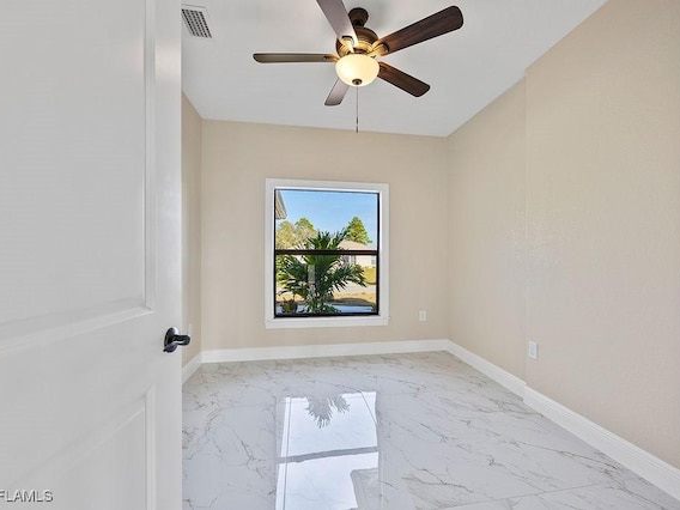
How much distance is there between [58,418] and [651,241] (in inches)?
91.2

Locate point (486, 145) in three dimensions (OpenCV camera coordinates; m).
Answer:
(1.41, -1.05, 3.25)

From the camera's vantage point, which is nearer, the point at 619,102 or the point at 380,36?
the point at 619,102

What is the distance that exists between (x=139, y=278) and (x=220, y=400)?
2216 mm

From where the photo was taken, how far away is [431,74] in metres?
2.71

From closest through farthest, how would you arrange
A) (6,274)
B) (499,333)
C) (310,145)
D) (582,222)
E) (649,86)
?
(6,274), (649,86), (582,222), (499,333), (310,145)

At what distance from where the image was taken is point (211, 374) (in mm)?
3300

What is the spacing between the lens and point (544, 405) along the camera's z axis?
7.81 ft

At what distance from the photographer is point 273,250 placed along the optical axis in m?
3.80

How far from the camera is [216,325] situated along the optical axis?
365cm

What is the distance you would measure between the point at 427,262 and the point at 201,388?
8.74 ft

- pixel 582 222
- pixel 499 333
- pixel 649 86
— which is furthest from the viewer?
pixel 499 333

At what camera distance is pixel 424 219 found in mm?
4037

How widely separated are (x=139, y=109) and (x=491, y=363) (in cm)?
326

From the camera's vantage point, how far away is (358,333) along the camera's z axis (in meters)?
3.90

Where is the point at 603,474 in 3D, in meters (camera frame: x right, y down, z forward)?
(1.36, 1.13, 1.74)

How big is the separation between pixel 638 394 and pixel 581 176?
1.26 metres

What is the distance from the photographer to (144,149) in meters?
0.83

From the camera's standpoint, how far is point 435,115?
3.46 meters

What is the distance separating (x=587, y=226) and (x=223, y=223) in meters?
3.18

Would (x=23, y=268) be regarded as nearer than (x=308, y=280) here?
Yes

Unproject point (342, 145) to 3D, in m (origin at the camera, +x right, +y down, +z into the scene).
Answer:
(0.04, -1.23, 3.88)

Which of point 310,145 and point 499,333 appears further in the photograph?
point 310,145
